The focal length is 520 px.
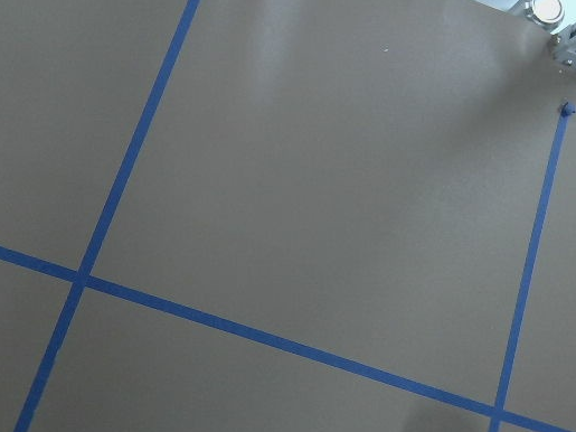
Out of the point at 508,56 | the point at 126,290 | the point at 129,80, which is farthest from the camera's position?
the point at 508,56

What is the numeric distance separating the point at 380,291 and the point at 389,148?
14.0cm

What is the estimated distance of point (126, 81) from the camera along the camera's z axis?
1.566ft

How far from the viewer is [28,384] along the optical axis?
42.2 cm

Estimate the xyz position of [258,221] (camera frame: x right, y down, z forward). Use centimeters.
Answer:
(-2.7, 0.5, 47.7)

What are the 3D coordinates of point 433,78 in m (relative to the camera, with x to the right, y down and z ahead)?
(0.148, -0.139, 0.531)

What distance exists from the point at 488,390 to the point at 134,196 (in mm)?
375

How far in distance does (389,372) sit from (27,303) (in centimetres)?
32.0

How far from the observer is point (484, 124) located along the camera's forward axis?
0.53 meters

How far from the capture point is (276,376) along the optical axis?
1.498 ft

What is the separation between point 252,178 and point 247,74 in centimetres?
10.1

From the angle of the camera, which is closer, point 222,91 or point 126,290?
point 126,290

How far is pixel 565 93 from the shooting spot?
1.822ft

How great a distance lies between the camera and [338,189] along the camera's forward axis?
1.623 feet

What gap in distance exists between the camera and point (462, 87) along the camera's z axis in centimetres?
53.5

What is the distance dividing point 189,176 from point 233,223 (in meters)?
0.06

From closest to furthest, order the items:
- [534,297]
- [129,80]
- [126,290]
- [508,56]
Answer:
[126,290] < [129,80] < [534,297] < [508,56]

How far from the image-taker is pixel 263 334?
18.15 inches

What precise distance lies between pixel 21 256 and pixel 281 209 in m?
0.22

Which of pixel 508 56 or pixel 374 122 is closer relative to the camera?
pixel 374 122

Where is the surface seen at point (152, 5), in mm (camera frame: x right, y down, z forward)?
(-126, -196, 493)

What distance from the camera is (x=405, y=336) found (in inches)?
18.99
